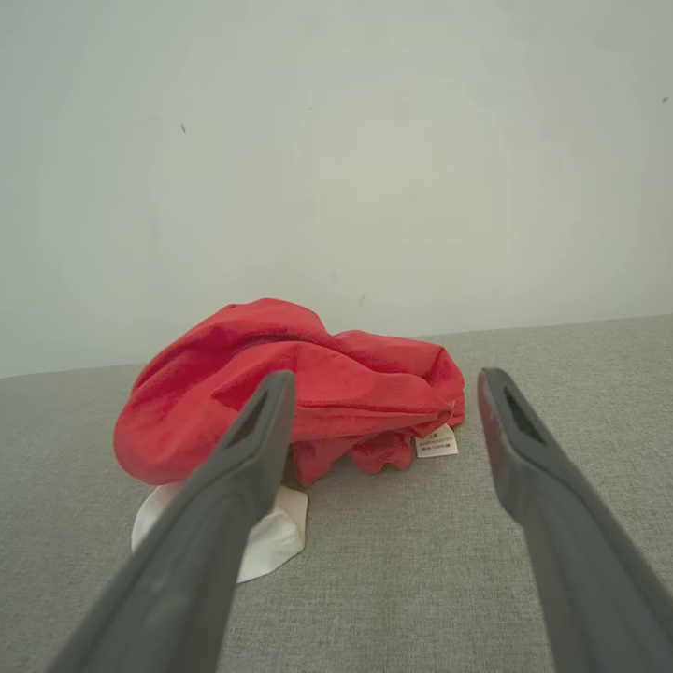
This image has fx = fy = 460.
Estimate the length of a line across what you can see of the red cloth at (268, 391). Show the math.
Physical size ≈ 19.5 cm
Opposite edges: (131, 390), (462, 394)
Size in pixels = √((462 - 131)² + (394 - 390)²) = 331 px
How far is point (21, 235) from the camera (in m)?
0.64
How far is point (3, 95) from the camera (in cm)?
56.3
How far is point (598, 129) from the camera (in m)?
0.53
